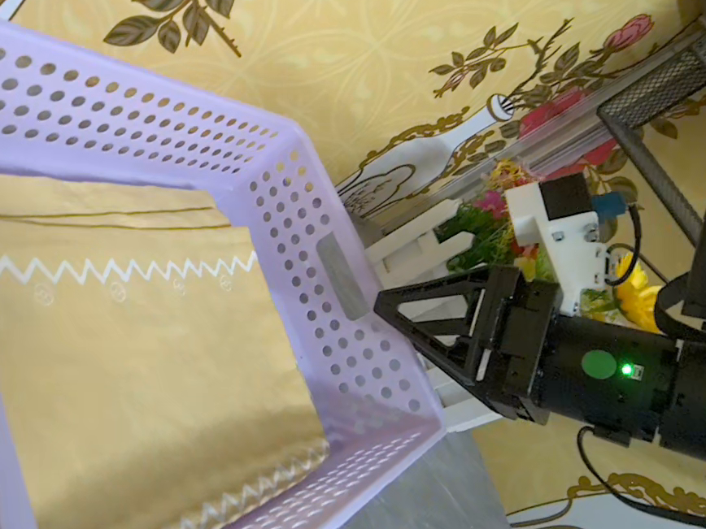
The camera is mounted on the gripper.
Looking at this photo, would you say the spot at (638, 62) is nearer to the camera than the spot at (668, 323)? True or false?
False
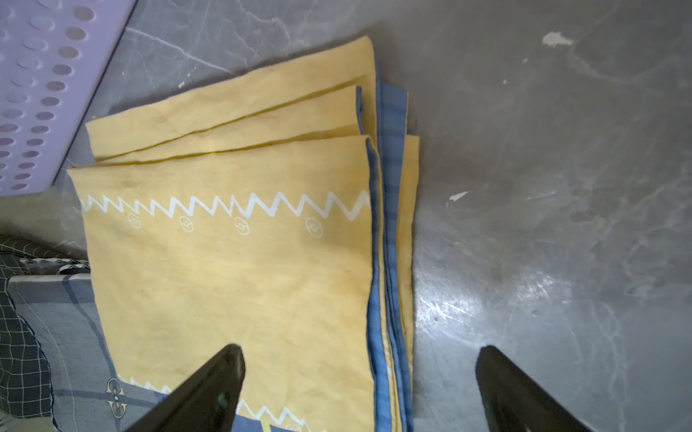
Looking at this photo, would you say the spot at (221, 395) is nearer to the camera than the spot at (516, 339)? True or false?
True
